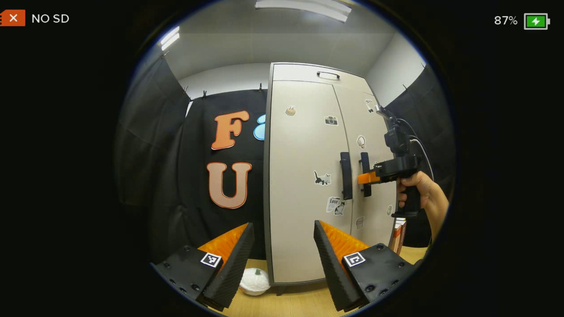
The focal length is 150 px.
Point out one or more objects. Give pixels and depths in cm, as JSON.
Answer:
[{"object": "cabinet", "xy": [310, 176], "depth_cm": 40.7}]

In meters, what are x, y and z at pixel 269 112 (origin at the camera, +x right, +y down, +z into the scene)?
(-0.045, -0.181, 0.468)

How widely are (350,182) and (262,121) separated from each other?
34.44 inches

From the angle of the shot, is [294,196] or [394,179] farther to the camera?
[294,196]

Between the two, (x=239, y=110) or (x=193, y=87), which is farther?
(x=193, y=87)

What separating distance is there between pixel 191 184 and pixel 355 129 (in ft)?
3.647

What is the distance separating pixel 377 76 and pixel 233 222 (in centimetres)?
329.2

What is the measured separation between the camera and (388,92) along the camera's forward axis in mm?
1640

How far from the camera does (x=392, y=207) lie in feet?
1.288

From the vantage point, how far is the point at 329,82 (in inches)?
20.98

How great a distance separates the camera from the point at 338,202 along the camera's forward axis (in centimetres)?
38.6

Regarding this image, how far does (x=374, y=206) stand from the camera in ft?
1.284

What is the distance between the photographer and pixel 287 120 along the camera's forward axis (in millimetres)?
457

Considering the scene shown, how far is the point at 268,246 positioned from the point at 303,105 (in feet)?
1.783

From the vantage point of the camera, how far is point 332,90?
515 millimetres

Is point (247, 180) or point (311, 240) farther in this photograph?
point (247, 180)

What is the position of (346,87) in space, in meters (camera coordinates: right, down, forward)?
(0.298, -0.374, 0.532)

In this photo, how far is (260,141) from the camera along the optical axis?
3.332 ft
